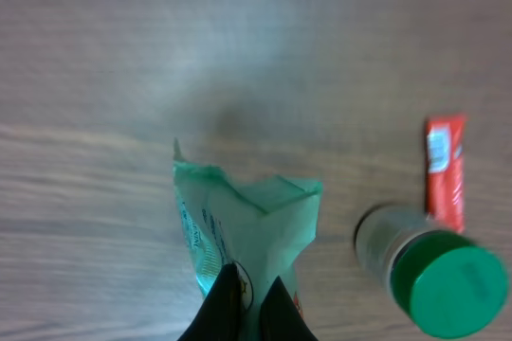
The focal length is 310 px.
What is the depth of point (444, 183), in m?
0.250
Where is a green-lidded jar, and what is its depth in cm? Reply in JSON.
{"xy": [447, 278], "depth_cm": 18.1}
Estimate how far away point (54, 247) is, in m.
0.238
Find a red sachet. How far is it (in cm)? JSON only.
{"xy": [445, 170], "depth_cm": 24.8}
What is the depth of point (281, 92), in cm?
22.6
